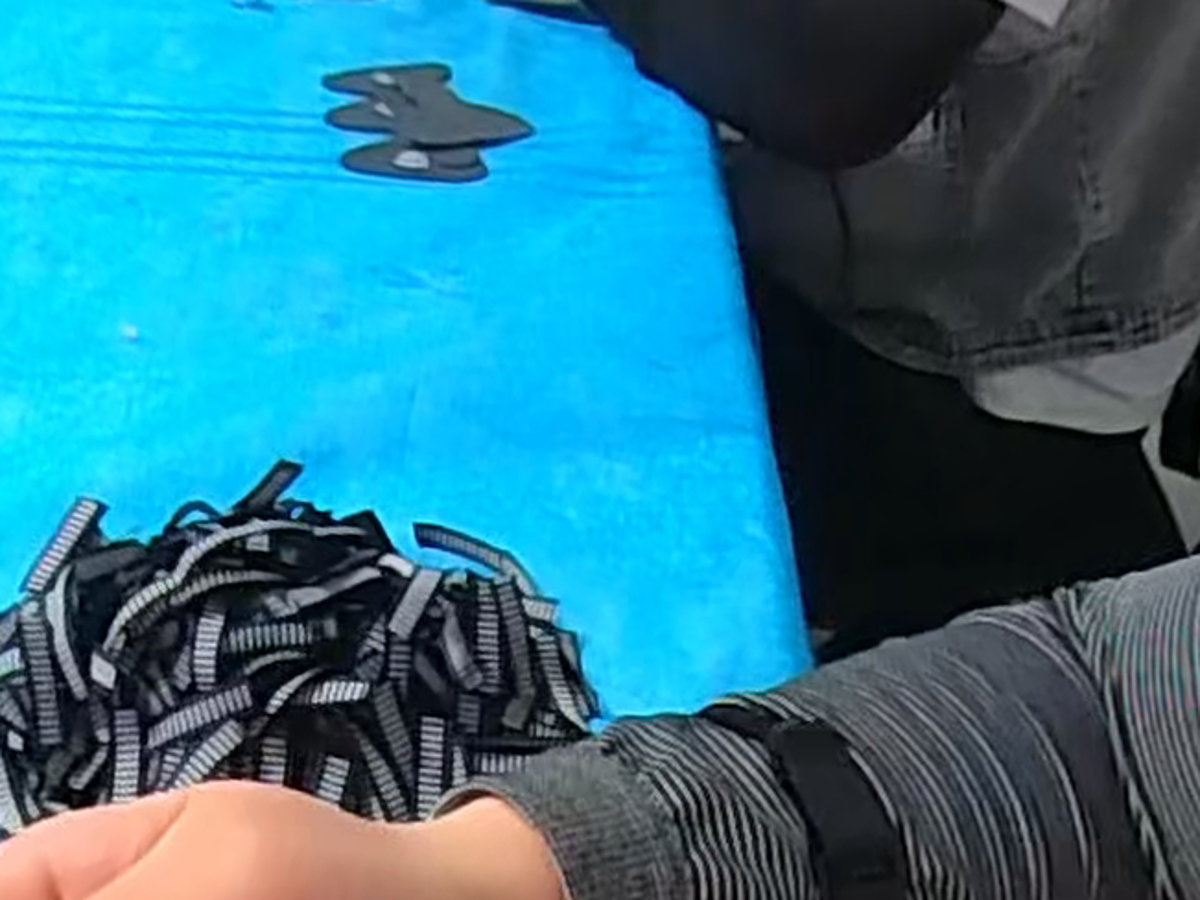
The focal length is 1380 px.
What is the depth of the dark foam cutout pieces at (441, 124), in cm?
75.4
